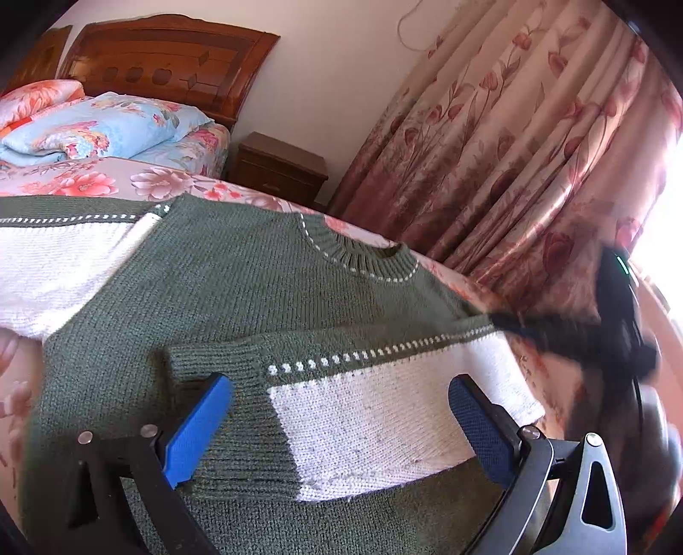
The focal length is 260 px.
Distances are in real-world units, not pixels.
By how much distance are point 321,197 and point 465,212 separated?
1095mm

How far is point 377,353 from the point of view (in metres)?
0.175

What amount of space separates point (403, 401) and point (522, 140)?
0.639 meters

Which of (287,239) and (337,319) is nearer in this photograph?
(337,319)

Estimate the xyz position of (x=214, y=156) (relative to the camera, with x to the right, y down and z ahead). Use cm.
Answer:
(-52.7, -59.9, 90.2)

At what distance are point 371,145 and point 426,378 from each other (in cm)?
129.3

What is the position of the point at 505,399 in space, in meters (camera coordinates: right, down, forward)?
(0.167, 0.102, 0.212)

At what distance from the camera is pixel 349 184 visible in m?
1.262

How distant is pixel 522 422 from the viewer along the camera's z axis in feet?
0.640

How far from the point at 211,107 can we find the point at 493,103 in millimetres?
1256

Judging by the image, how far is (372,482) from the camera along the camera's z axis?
0.368 feet

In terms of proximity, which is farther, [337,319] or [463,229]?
[463,229]

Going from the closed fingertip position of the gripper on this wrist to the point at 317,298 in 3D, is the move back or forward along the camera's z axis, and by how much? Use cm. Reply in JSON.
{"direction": "forward", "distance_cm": 6.5}

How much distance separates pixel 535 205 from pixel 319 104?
1.263 metres

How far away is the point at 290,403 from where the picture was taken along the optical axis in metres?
0.124

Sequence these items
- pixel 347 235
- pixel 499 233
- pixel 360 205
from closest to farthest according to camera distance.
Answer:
1. pixel 347 235
2. pixel 499 233
3. pixel 360 205

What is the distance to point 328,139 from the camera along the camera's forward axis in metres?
1.302

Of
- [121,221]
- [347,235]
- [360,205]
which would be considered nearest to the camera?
[121,221]

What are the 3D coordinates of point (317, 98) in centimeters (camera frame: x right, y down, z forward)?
(-11.6, -108.0, 112.0)

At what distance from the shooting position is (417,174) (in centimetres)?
79.8

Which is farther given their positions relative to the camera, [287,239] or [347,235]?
[347,235]

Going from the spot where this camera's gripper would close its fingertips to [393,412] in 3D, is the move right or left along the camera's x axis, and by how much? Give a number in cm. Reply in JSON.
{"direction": "right", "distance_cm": 3.3}

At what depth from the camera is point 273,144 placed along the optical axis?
1179mm

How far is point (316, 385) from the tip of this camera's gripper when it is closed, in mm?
20

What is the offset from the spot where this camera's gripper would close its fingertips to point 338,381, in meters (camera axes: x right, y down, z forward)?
(0.000, 0.013, 0.016)

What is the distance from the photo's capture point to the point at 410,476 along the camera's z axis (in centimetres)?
12.3

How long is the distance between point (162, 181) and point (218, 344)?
217 mm
